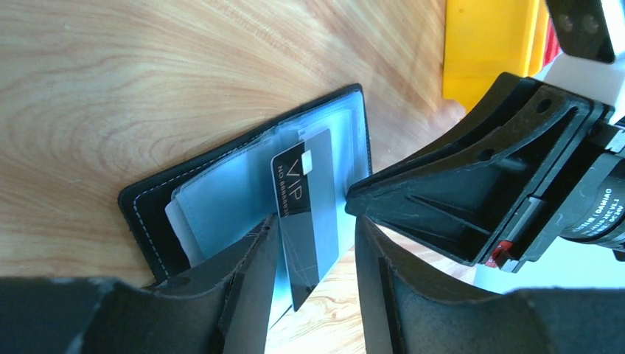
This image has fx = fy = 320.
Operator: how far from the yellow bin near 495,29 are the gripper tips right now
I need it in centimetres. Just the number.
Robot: 26.5
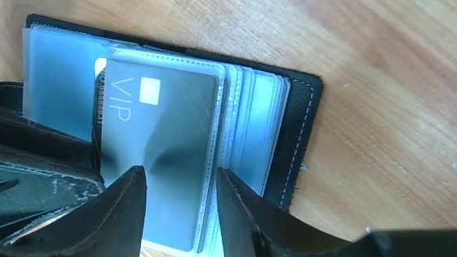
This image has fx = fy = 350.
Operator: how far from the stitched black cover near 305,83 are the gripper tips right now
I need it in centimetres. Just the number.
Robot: 6.6
